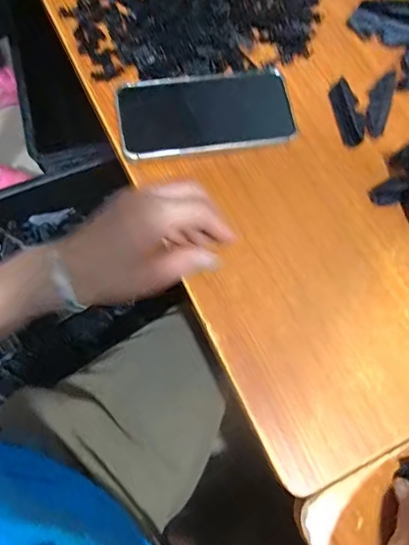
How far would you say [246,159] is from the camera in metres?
0.41

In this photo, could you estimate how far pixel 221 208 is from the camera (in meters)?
0.39

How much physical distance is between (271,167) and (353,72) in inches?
5.86

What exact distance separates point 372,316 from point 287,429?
12.2cm

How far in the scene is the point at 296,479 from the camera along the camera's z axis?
33.4 cm

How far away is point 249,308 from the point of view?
37.6 cm

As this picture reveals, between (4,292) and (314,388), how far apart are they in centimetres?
25.1

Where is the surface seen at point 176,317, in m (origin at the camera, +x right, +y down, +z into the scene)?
(-0.034, 0.054, 0.522)

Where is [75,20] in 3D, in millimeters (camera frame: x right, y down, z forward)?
(-139, -271, 467)

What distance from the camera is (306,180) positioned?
413mm

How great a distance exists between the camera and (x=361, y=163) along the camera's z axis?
42.1cm

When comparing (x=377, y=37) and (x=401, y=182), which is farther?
(x=377, y=37)

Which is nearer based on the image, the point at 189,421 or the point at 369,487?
the point at 369,487

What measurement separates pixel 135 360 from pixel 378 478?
277 millimetres

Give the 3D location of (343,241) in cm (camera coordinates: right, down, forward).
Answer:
(12.8, -2.8, 39.8)

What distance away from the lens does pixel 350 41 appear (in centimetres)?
47.1

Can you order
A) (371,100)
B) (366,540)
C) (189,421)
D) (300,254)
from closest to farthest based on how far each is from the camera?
1. (366,540)
2. (300,254)
3. (371,100)
4. (189,421)

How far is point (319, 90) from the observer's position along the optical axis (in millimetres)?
447

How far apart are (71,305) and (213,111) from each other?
0.23 metres

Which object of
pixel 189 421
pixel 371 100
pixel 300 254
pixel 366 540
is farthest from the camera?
pixel 189 421

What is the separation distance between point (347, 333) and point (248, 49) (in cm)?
31.0

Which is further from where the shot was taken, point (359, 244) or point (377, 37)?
point (377, 37)

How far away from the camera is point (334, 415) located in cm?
35.2
